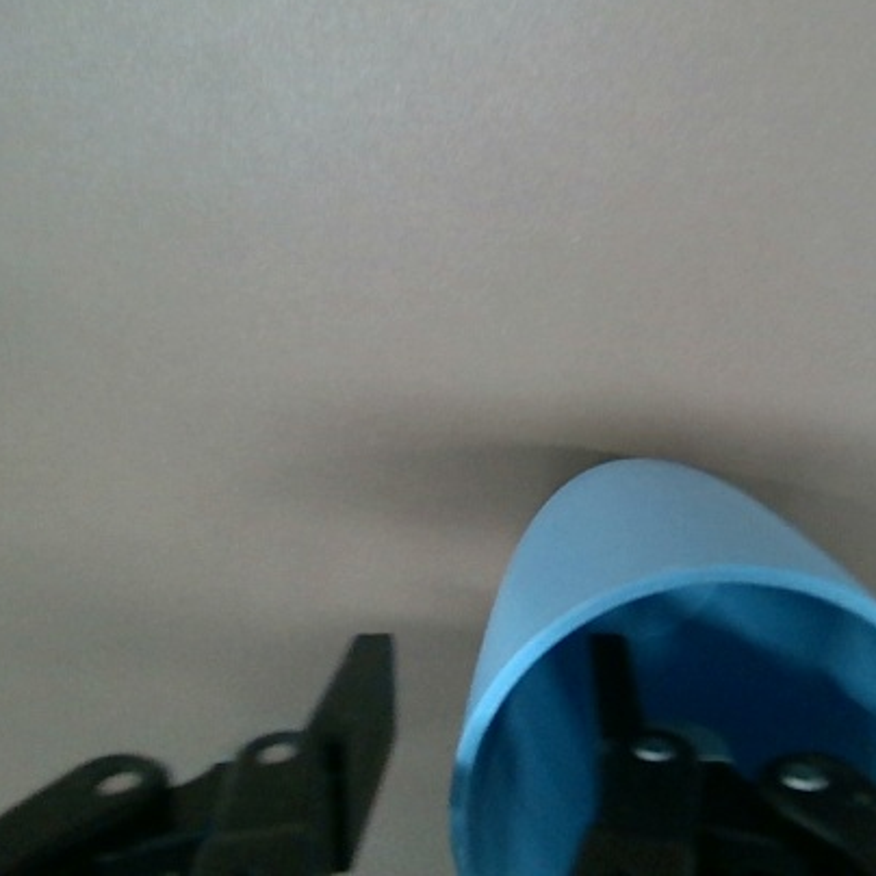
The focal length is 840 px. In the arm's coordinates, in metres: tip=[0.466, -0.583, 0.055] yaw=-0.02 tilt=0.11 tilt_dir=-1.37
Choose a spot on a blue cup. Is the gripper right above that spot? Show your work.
Blue cup: at (762, 647)
Spot straight below the gripper: (487, 682)
Error right in the image ~ 0.062 m
Error up in the image ~ -0.010 m, ignoring height (the point only appears above the landing spot because of the viewpoint)
Image right, in the arm's axes = (cos(yaw), sin(yaw)) = (cos(-0.02), sin(-0.02)) = (1.000, -0.020)
Image up, in the arm's axes = (-sin(yaw), cos(yaw)) = (0.020, 1.000)
Move = error right * image right + error up * image up = 0.062 * (1.000, -0.020) + (-0.010) * (0.020, 1.000) = (0.062, -0.011) m
Target = tip + move = (0.466, -0.583) + (0.062, -0.011) = (0.528, -0.594) m
Distance to move = sqrt(0.062**2 + (-0.011)**2) = 0.063 m
Lined up (within 0.02 m)? 0.063 >= 0.02, so no
